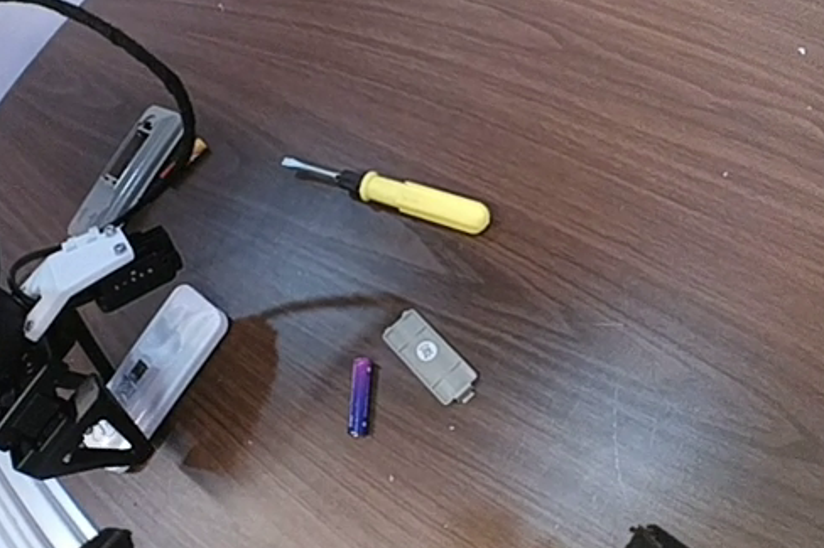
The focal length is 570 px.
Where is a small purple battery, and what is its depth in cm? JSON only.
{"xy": [360, 370], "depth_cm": 31.5}
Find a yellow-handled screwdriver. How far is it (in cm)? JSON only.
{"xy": [466, 214], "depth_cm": 32.6}
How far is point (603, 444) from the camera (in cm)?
26.6
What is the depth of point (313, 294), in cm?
35.2
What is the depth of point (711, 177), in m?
0.301
